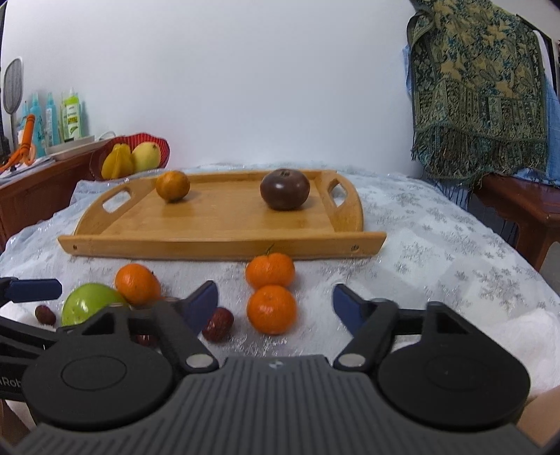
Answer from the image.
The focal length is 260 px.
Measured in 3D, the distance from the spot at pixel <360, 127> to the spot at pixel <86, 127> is 0.973 m.
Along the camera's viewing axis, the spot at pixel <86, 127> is 0.745 m out.
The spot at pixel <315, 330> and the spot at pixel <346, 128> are 0.670 m apart.
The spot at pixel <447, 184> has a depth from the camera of 0.599 m.
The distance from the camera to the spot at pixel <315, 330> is 0.180 m.
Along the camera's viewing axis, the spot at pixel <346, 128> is 0.717 m out.
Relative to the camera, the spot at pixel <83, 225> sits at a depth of 0.272 m.
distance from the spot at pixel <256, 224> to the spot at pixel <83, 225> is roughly 0.232 m
